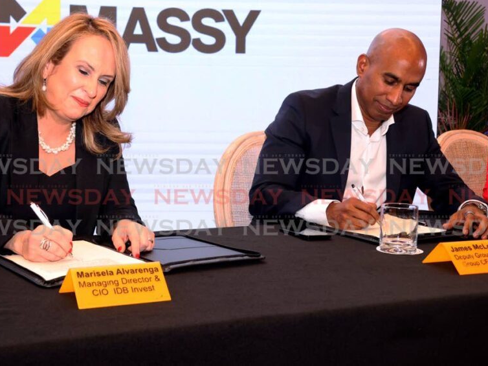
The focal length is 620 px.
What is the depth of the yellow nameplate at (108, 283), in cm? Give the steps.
Opposite edges: (59, 291), (166, 280)
Real size ≈ 18.3 cm
Size in pixels = √((166 − 59)² + (291 − 280)²) = 108 px
Distance = focal length × real size ÷ size in pixels = 620 × 18.3 ÷ 108 = 105.1 cm
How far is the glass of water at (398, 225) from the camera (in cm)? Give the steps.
Opposite edges: (398, 203), (398, 254)
Real size ≈ 12.4 cm
Size in pixels = 254 − 203 = 51 px
Distance = focal length × real size ÷ size in pixels = 620 × 12.4 ÷ 51 = 150.7 cm
